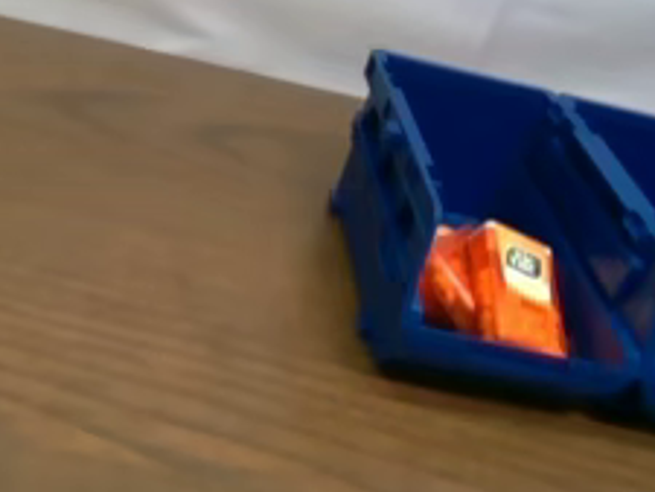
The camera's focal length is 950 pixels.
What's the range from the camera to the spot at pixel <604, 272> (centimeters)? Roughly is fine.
42 centimetres
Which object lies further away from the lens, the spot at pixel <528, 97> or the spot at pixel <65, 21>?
the spot at pixel <65, 21>
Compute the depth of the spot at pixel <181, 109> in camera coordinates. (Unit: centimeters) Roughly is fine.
55 centimetres
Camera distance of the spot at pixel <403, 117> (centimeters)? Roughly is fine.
43 centimetres
